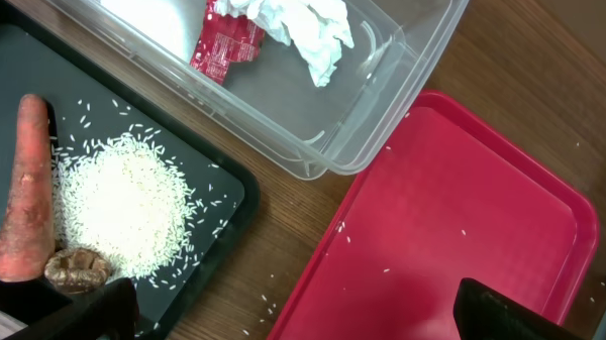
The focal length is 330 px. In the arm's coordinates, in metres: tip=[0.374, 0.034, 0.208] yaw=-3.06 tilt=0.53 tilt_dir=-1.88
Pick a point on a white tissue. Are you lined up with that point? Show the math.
White tissue: pixel (305, 20)
Spot straight below the gripper: (248, 222)
Offset right in the picture ~ 0.046 m
Offset up in the picture ~ 0.181 m
Picture right, in the arm's axes = (cos(yaw), sin(yaw)) = (cos(-3.06), sin(-3.06)) = (-0.997, -0.082)
Picture up, in the arm's axes = (-sin(yaw), cos(yaw)) = (0.082, -0.997)
Move = offset right * picture right + offset up * picture up = 0.046 * (-0.997, -0.082) + 0.181 * (0.082, -0.997) = (-0.031, -0.184) m
Goal = tip + move = (0.374, 0.034) + (-0.031, -0.184) = (0.343, -0.150) m
Length of the move = sqrt((-0.031)**2 + (-0.184)**2) = 0.187 m
Lined up (within 0.02 m)? 0.187 >= 0.02, so no
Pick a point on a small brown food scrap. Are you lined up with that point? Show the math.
Small brown food scrap: pixel (77, 270)
Spot straight below the gripper: (248, 222)
Offset right in the picture ~ -0.134 m
Offset up in the picture ~ -0.033 m
Picture right, in the arm's axes = (cos(yaw), sin(yaw)) = (cos(-3.06), sin(-3.06)) = (-0.997, -0.082)
Picture up, in the arm's axes = (-sin(yaw), cos(yaw)) = (0.082, -0.997)
Move = offset right * picture right + offset up * picture up = -0.134 * (-0.997, -0.082) + (-0.033) * (0.082, -0.997) = (0.131, 0.044) m
Goal = tip + move = (0.374, 0.034) + (0.131, 0.044) = (0.505, 0.078) m
Length of the move = sqrt(0.131**2 + 0.044**2) = 0.138 m
Lined up (within 0.02 m)? 0.138 >= 0.02, so no
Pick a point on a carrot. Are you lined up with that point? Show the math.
Carrot: pixel (25, 243)
Spot straight below the gripper: (248, 222)
Offset right in the picture ~ -0.166 m
Offset up in the picture ~ -0.010 m
Picture right, in the arm's axes = (cos(yaw), sin(yaw)) = (cos(-3.06), sin(-3.06)) = (-0.997, -0.082)
Picture up, in the arm's axes = (-sin(yaw), cos(yaw)) = (0.082, -0.997)
Move = offset right * picture right + offset up * picture up = -0.166 * (-0.997, -0.082) + (-0.010) * (0.082, -0.997) = (0.165, 0.024) m
Goal = tip + move = (0.374, 0.034) + (0.165, 0.024) = (0.539, 0.058) m
Length of the move = sqrt(0.165**2 + 0.024**2) = 0.167 m
Lined up (within 0.02 m)? 0.167 >= 0.02, so no
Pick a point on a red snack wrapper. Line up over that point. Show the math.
Red snack wrapper: pixel (231, 36)
Spot straight below the gripper: (248, 222)
Offset right in the picture ~ -0.019 m
Offset up in the picture ~ 0.163 m
Picture right, in the arm's axes = (cos(yaw), sin(yaw)) = (cos(-3.06), sin(-3.06)) = (-0.997, -0.082)
Picture up, in the arm's axes = (-sin(yaw), cos(yaw)) = (0.082, -0.997)
Move = offset right * picture right + offset up * picture up = -0.019 * (-0.997, -0.082) + 0.163 * (0.082, -0.997) = (0.032, -0.161) m
Goal = tip + move = (0.374, 0.034) + (0.032, -0.161) = (0.406, -0.127) m
Length of the move = sqrt(0.032**2 + (-0.161)**2) = 0.164 m
Already lined up (within 0.02 m)? 0.164 >= 0.02, so no
